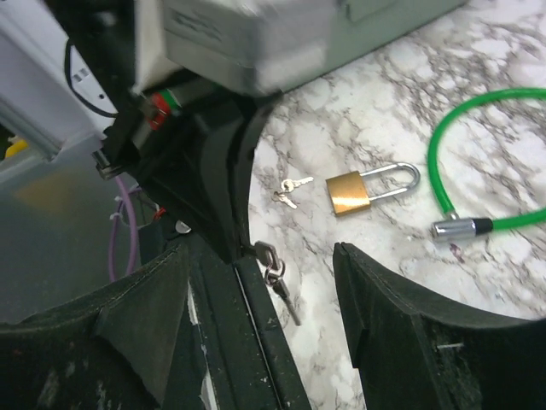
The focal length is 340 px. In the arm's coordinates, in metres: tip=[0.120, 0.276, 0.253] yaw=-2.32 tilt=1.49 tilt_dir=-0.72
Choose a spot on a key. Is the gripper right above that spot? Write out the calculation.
Key: pixel (288, 185)
Where the gripper would land: (336, 358)
Error right in the image ≈ -0.042 m
Error up in the image ≈ 0.230 m
Image right, in the arm's axes = (cos(yaw), sin(yaw)) = (cos(-2.32), sin(-2.32)) = (-0.681, -0.732)
Image up, in the arm's axes = (-sin(yaw), cos(yaw)) = (0.732, -0.681)
Move = error right × image right + error up × image up = -0.042 × (-0.681, -0.732) + 0.230 × (0.732, -0.681) = (0.197, -0.126) m
Goal = tip + move = (0.120, 0.276) + (0.197, -0.126) = (0.317, 0.150) m
Distance to move = √(0.197² + (-0.126)²) = 0.234 m
Lined up (within 0.02 m)? 0.234 ≥ 0.02, so no
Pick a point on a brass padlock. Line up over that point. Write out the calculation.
Brass padlock: pixel (347, 191)
Where the gripper would land: (336, 358)
Error right in the image ≈ 0.037 m
Error up in the image ≈ 0.192 m
Image right, in the arm's axes = (cos(yaw), sin(yaw)) = (cos(-2.32), sin(-2.32)) = (-0.681, -0.732)
Image up, in the arm's axes = (-sin(yaw), cos(yaw)) = (0.732, -0.681)
Move = error right × image right + error up × image up = 0.037 × (-0.681, -0.732) + 0.192 × (0.732, -0.681) = (0.115, -0.158) m
Goal = tip + move = (0.120, 0.276) + (0.115, -0.158) = (0.235, 0.118) m
Distance to move = √(0.115² + (-0.158)²) = 0.195 m
Lined up before moving (within 0.02 m)? 0.195 ≥ 0.02, so no
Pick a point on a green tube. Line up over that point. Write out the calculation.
Green tube: pixel (514, 221)
Where the gripper would land: (336, 358)
Error right in the image ≈ 0.204 m
Error up in the image ≈ 0.119 m
Image right, in the arm's axes = (cos(yaw), sin(yaw)) = (cos(-2.32), sin(-2.32)) = (-0.681, -0.732)
Image up, in the arm's axes = (-sin(yaw), cos(yaw)) = (0.732, -0.681)
Move = error right × image right + error up × image up = 0.204 × (-0.681, -0.732) + 0.119 × (0.732, -0.681) = (-0.052, -0.230) m
Goal = tip + move = (0.120, 0.276) + (-0.052, -0.230) = (0.068, 0.046) m
Distance to move = √((-0.052)² + (-0.230)²) = 0.236 m
Lined up before moving (within 0.02 m)? 0.236 ≥ 0.02, so no
